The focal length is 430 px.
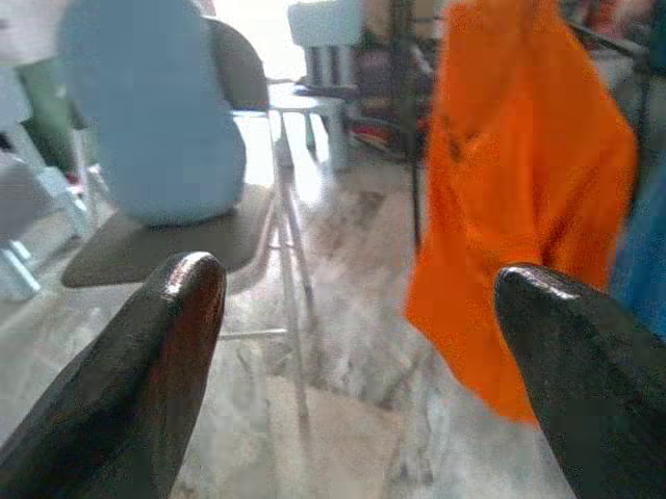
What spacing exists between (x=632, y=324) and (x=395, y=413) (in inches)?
33.73

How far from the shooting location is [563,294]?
78 millimetres

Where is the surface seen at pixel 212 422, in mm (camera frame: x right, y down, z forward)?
(-256, 360, 882)

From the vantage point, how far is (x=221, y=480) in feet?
2.601

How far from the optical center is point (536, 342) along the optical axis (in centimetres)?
8.4

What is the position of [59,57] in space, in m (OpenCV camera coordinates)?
(-0.469, -0.330, 0.716)

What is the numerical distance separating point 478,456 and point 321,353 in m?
0.391

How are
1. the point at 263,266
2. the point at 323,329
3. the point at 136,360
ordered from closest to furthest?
the point at 136,360 → the point at 263,266 → the point at 323,329

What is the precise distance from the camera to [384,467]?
783mm

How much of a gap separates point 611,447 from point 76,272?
808mm

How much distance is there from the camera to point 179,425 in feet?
0.240

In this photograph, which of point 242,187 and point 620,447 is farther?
point 242,187

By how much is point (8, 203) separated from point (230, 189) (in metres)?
0.499

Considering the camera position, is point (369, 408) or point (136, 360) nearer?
point (136, 360)

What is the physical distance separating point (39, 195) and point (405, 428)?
0.742 m

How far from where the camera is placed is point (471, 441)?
80.5cm

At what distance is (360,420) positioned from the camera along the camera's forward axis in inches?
33.67

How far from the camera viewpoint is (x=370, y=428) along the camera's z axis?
840mm

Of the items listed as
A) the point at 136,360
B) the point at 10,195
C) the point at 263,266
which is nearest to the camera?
the point at 136,360

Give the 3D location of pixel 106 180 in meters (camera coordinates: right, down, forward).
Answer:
(-0.419, -0.129, 0.770)

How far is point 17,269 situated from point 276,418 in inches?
37.27

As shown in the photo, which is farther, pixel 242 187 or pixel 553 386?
pixel 242 187

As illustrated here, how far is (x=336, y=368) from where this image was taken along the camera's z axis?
95.5 centimetres
